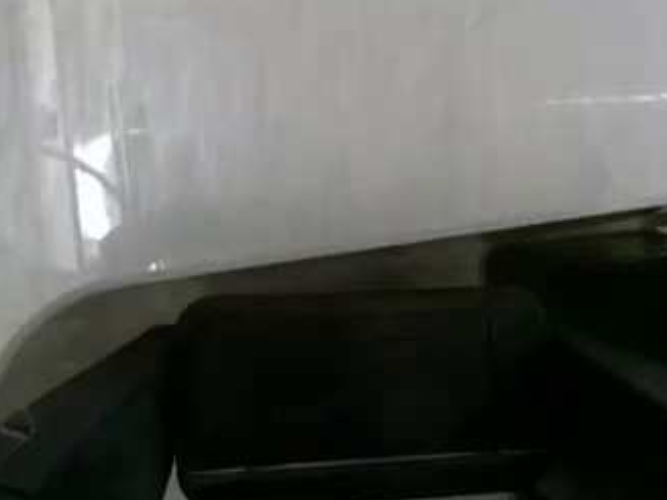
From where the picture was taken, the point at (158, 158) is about 0.18 meters away.
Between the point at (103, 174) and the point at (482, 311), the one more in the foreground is the point at (482, 311).
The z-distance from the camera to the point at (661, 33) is 0.21 meters.
